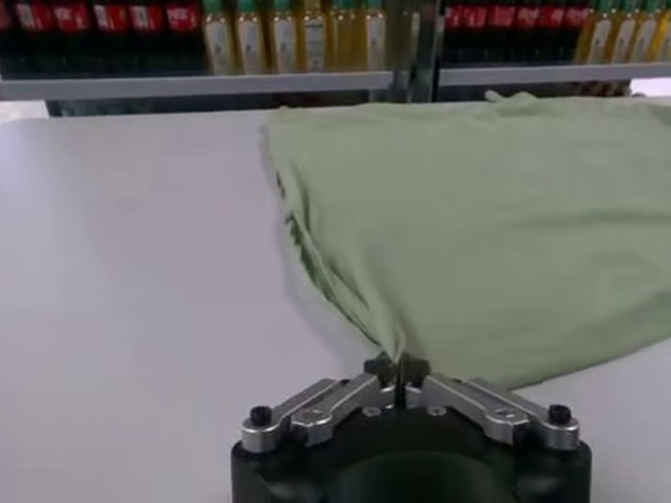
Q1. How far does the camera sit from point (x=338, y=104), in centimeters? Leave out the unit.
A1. 129.3

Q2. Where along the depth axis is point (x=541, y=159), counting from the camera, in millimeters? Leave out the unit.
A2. 450

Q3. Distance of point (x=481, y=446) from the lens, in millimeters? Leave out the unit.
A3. 154

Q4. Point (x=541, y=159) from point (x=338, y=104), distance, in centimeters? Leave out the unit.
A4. 92.5

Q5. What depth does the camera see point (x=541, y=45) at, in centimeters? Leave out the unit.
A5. 114.9

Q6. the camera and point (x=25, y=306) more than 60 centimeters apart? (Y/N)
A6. N.

